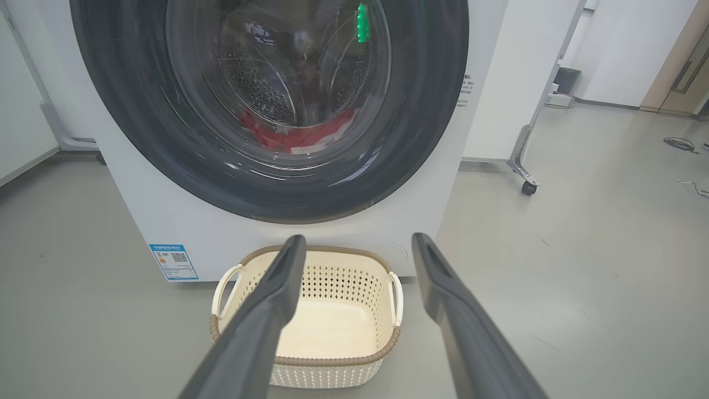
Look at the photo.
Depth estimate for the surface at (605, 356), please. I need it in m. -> Around 0.556m.
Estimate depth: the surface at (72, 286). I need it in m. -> Around 0.585m.
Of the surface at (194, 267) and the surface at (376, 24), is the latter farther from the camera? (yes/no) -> No.
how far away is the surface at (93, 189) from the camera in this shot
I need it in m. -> Around 0.887m.
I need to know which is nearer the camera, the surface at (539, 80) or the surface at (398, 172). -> The surface at (398, 172).
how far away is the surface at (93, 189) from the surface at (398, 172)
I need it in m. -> Around 1.064m.
